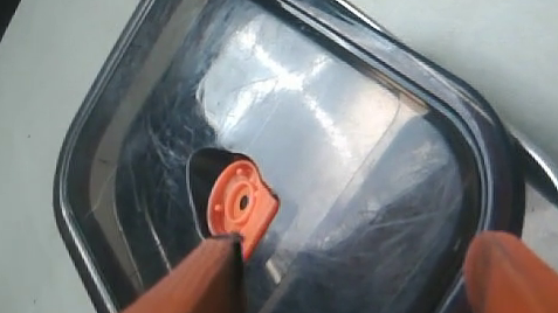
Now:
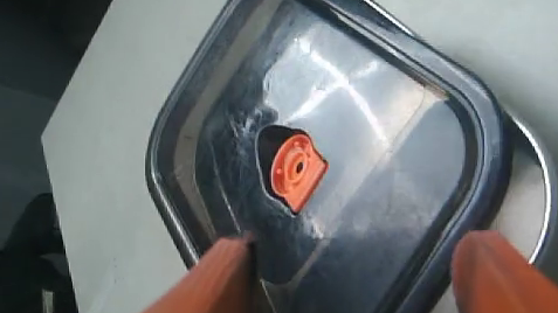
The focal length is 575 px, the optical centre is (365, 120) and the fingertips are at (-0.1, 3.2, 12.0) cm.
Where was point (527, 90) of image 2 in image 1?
[517, 97]
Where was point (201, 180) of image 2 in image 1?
[123, 216]
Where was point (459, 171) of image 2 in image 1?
[455, 205]
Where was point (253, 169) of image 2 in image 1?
[184, 205]
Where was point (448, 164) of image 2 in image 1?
[438, 193]
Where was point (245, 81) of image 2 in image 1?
[172, 90]
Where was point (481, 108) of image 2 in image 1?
[476, 124]
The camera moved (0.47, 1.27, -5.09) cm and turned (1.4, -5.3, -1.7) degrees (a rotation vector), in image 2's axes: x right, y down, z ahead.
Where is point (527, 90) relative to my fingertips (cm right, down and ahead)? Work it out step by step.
Match in image 1: (517, 97)
Lens distortion: small
Without the rotation = (517, 97) rotated by (-1.4, 5.3, 1.7) degrees = (576, 116)
Shift in x = 576 - 527 = 49 px
Pixels from centre = 576 - 365 = 211 px
Depth = (focal length × move right - pixels from centre × move ahead) / shift = (575 × 0.47 - 211 × (-5.09)) / 49 = (270.25 - (-1073.99)) / 49 = 1344.24 / 49 = 27.4 cm
Right of the camera = (x - centre x) × depth / focal length = (527 - 365) × 27.4 / 575 = 7.7 cm
Down from the camera = (y - centre y) × depth / focal length = (90 - 120) × 27.4 / 575 = -1.4 cm
Offset = (right, down, depth) - fingertips = (7.7, -1.4, 27.4) - (-0.1, 3.2, 12.0) = (7.8, -4.6, 15.4) cm
Would closing now pinch that exact spot? no
